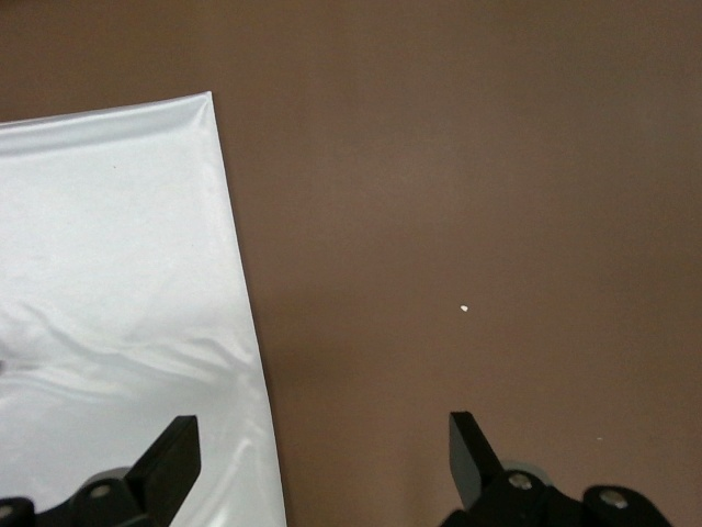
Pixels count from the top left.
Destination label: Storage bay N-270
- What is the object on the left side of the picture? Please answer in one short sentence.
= It is a smooth, shiny white sheet of material, possibly a cloth.
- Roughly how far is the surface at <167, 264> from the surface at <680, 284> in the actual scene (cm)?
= 75.7
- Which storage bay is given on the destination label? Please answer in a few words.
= Storage bay N-270
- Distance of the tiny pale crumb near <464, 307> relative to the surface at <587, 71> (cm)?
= 38.1
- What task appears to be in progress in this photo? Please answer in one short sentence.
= The exact task is unclear, but the gripper may be about to handle the white sheet.
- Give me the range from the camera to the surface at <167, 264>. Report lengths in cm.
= 60.0
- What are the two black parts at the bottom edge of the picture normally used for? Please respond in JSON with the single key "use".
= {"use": "gripping and holding objects"}
